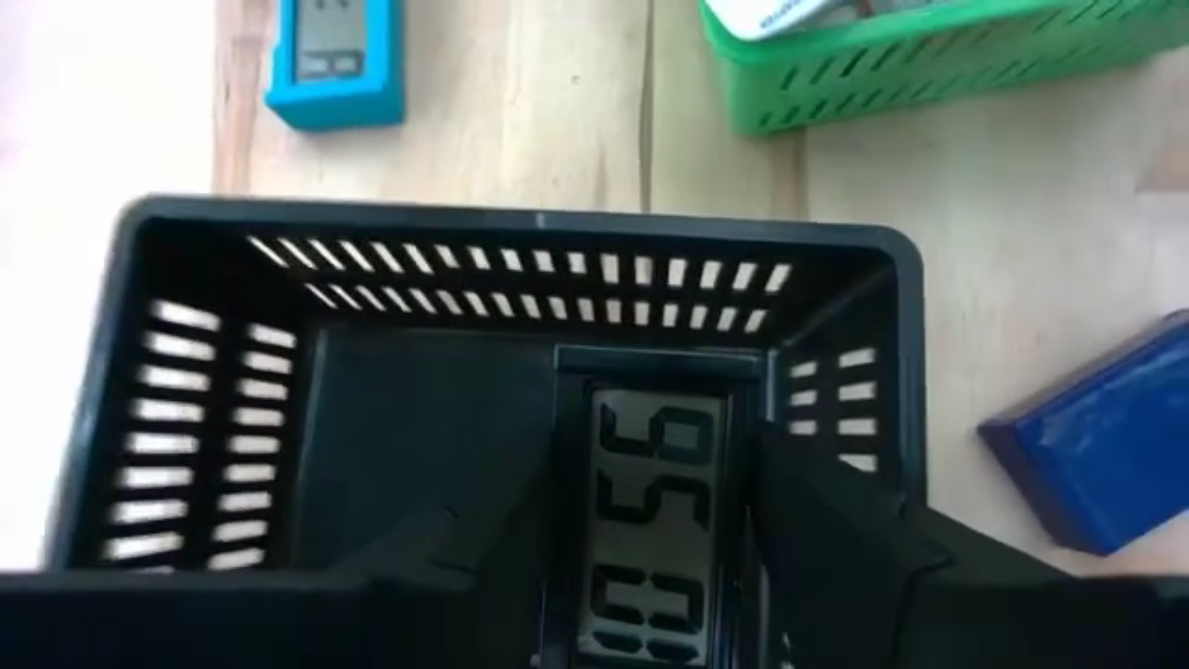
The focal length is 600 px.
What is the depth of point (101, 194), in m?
0.179
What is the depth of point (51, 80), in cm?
18.7
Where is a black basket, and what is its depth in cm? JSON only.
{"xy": [357, 354], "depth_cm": 16.1}
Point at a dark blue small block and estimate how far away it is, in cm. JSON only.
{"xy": [1087, 445], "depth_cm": 13.4}
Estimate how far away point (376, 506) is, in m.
0.156
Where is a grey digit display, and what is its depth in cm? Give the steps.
Location: (340, 47)
Edges: (296, 40), (365, 40)
Size in the image = 365 - 296 = 69 px
Physical size: about 2.0 cm
Distance from the camera = focal length * physical size / size in the image = 600 * 2.0 / 69 = 17.4 cm
